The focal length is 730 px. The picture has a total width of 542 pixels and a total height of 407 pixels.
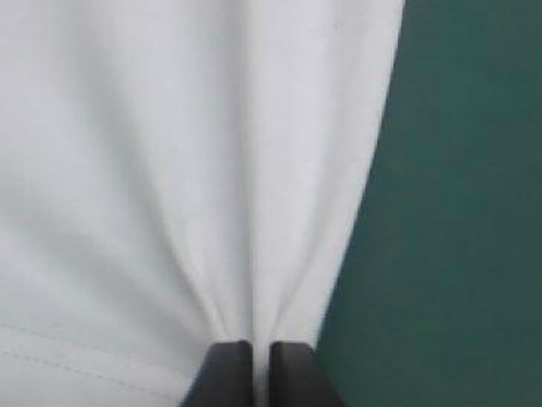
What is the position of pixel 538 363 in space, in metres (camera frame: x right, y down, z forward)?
(0.092, 0.055, 0.257)

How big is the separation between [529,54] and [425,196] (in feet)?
0.262

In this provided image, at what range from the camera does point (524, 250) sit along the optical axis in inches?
10.76

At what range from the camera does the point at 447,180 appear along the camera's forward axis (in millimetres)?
285

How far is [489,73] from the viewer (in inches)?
11.98

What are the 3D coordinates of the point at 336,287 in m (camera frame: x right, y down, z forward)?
(0.024, 0.031, 0.269)

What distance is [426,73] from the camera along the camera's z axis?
0.305 meters

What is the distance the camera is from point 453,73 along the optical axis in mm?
305

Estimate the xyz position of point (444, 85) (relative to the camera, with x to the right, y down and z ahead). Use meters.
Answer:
(0.071, -0.048, 0.303)

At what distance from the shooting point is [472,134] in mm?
293

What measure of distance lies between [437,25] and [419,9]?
11mm

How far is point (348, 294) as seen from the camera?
10.56 inches

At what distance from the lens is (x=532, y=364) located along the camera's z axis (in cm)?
25.6

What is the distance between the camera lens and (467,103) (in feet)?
0.982

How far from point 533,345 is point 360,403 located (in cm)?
6.4
